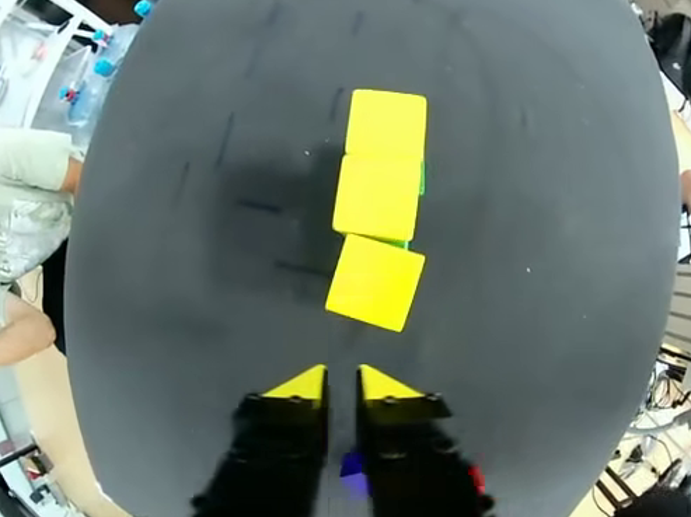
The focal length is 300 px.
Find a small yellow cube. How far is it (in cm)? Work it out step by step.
Location: (376, 205)
Edge pixels: (338, 190), (419, 202)
Size in the image = √((419 - 338)² + (202 - 190)²) = 82 px
Real size ≈ 3.1 cm
Distance from the camera = focal length · real size / size in the image = 300 · 3.1 / 82 = 11.3 cm
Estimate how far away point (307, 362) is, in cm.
20.3
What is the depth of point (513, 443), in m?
0.180
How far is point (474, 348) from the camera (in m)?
0.186
